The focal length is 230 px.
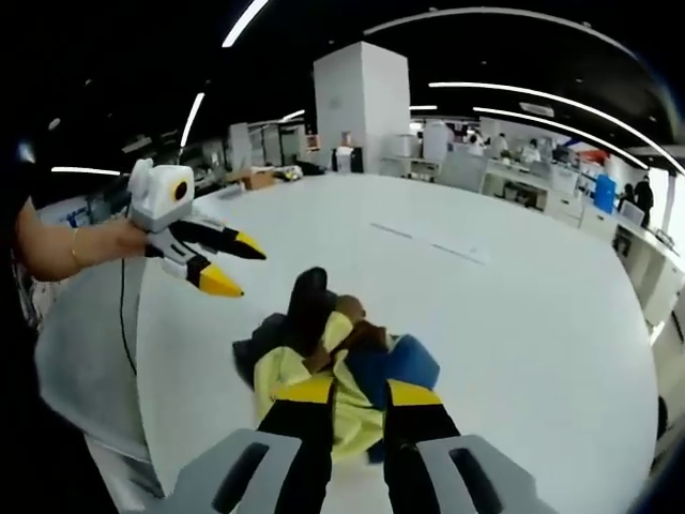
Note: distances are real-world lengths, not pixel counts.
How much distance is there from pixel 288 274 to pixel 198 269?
7.81 inches

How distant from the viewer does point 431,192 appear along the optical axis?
83.8 cm

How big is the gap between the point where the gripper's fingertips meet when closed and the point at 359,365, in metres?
0.041

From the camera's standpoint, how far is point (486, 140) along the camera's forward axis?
432.7 centimetres

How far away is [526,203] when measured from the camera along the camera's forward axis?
3.172m

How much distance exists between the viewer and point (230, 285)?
0.662ft

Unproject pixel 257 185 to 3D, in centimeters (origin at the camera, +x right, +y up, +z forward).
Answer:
(-55.8, 52.2, 115.5)

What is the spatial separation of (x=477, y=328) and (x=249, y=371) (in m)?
0.278

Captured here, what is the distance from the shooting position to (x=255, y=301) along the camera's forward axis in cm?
32.5

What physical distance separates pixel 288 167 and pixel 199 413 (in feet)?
4.566

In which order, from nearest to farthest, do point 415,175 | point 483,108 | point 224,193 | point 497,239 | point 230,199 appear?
point 497,239
point 230,199
point 224,193
point 415,175
point 483,108

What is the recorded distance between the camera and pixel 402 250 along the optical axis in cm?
43.4

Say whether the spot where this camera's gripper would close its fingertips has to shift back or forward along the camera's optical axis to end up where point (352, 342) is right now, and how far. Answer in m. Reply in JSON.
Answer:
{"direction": "forward", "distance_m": 0.063}

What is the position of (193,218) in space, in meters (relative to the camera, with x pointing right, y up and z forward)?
(-0.205, 0.073, 0.230)

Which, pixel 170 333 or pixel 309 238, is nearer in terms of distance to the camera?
pixel 170 333

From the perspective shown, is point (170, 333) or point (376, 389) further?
point (170, 333)

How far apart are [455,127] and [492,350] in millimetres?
5402

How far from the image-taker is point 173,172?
0.571 feet

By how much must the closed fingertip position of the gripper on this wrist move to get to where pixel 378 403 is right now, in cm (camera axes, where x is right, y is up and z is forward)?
(0.5, -3.0, 0.7)

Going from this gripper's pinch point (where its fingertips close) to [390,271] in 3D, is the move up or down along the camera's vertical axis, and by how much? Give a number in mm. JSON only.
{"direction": "up", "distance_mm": 63}

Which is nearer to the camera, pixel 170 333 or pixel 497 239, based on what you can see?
pixel 170 333

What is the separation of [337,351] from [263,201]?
88.0 centimetres

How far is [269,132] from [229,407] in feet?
21.512

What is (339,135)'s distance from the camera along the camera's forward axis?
273.5 centimetres

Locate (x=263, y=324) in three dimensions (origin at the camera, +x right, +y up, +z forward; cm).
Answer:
(-10.5, -5.7, 24.6)

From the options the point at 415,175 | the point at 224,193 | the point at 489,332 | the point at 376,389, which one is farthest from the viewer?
the point at 415,175

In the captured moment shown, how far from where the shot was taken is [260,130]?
15.579 ft
